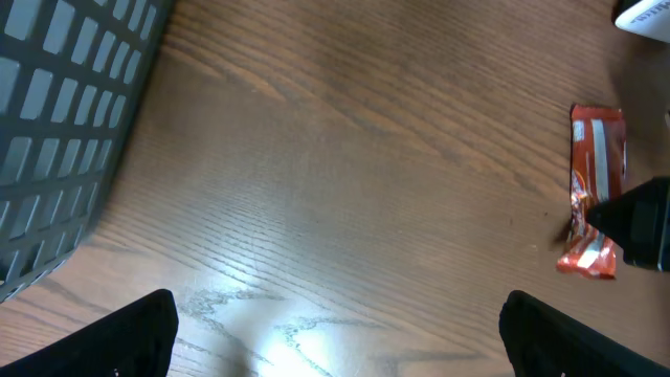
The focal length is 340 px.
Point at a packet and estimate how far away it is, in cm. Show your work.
Position in the image: (587, 260)
Opposite edges: (586, 276), (601, 108)
Size in pixels = sqrt((601 - 586)**2 + (276 - 108)**2) = 169 px
Real size ~ 17.5 cm
Distance = focal length * real size / size in pixels = 340 * 17.5 / 169 = 35.2 cm
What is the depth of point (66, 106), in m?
0.197
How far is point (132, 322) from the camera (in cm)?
7.6
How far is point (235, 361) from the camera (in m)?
0.342
